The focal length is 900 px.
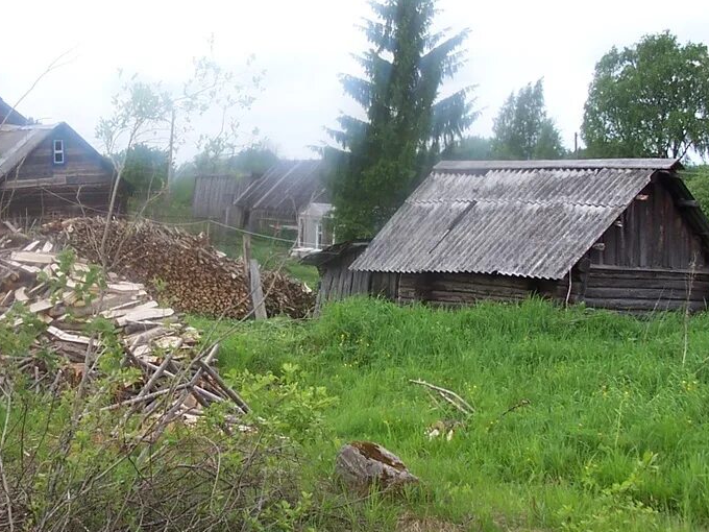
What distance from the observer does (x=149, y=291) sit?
1337 centimetres

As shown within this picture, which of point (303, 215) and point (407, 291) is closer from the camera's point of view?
point (407, 291)

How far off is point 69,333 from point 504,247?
9.77 meters

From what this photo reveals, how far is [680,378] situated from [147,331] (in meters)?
5.72

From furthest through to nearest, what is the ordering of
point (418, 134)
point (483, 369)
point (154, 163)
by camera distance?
1. point (418, 134)
2. point (483, 369)
3. point (154, 163)

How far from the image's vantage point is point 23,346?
3.50 m

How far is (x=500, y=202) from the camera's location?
1906 centimetres

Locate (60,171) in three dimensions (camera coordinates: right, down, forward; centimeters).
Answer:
(-923, -298, 2731)

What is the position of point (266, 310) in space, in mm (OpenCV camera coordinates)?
(-1775, 890, 17945)

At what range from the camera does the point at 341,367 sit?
10.8 meters

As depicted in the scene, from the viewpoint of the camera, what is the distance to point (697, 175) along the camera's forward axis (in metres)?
48.5

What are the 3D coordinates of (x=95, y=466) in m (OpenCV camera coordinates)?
(-1.26, 0.98, 4.26)

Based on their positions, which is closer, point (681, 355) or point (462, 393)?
point (462, 393)

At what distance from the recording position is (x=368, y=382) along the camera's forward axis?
9838 millimetres

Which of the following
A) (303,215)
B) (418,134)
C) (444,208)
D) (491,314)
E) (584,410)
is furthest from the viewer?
(303,215)

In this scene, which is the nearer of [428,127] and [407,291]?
[407,291]

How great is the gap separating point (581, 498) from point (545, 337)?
21.9ft

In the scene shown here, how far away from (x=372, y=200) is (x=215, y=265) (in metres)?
15.3

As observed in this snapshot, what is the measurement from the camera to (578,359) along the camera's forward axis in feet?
36.4

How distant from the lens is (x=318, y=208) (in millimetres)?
41267

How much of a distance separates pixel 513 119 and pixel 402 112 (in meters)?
32.7

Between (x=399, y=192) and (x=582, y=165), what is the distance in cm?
1248

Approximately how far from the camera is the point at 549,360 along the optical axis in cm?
1099
